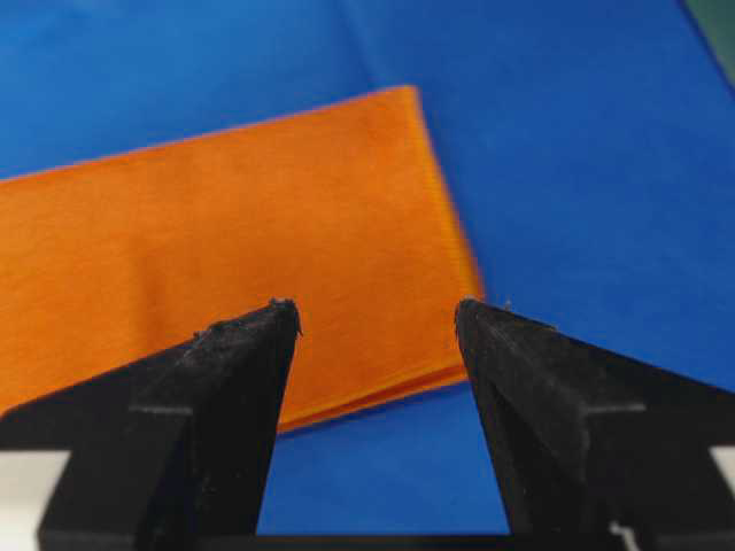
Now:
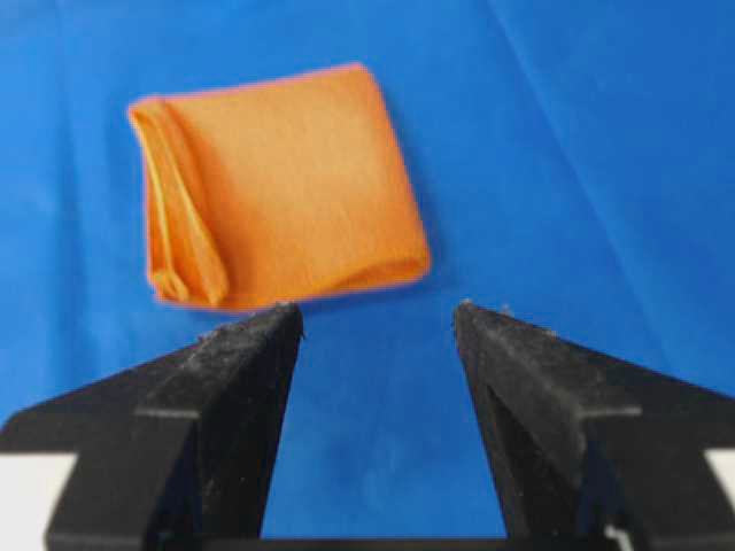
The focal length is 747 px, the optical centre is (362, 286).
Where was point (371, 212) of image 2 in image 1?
hidden
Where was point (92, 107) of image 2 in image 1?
out of view
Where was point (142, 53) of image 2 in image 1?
out of view
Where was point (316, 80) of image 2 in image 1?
[119, 171]
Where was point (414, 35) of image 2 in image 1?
[249, 90]
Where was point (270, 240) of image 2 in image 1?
hidden
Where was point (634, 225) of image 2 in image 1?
hidden
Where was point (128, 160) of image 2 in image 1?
out of view
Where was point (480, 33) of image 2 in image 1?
[334, 85]
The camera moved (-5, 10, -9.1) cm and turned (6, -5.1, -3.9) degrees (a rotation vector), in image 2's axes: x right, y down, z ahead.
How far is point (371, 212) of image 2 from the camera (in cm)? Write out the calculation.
Same point in image 1: hidden, so can't triangulate
Depth ≈ 39.4 cm
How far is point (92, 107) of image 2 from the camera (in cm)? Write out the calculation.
Same point in image 1: out of view, so can't triangulate
Depth ≈ 45.3 cm
